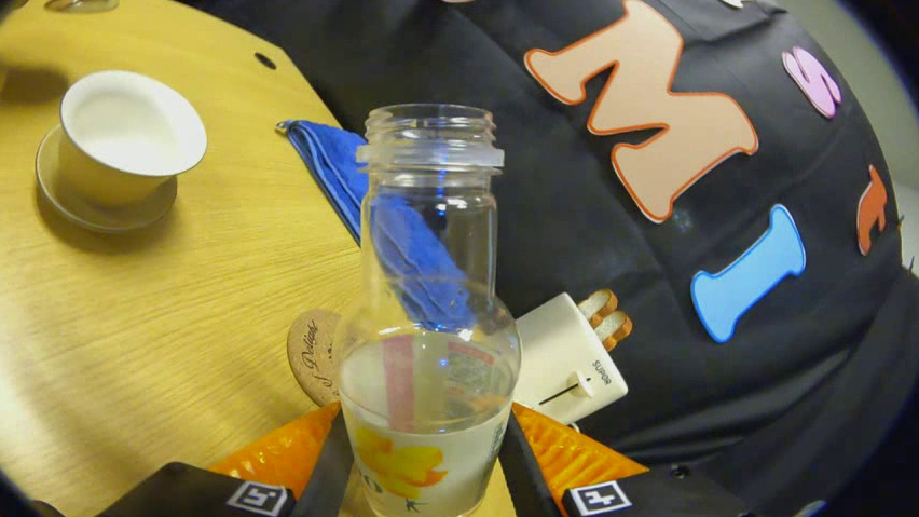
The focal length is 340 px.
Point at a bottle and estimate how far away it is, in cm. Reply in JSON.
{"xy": [427, 345], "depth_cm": 9.2}
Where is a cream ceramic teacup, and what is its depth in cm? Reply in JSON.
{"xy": [159, 132], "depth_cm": 15.1}
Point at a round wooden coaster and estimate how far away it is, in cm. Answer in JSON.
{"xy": [313, 329], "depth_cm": 22.7}
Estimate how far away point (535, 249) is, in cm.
55.6
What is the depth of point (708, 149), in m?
0.425
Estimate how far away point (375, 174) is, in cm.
9.1
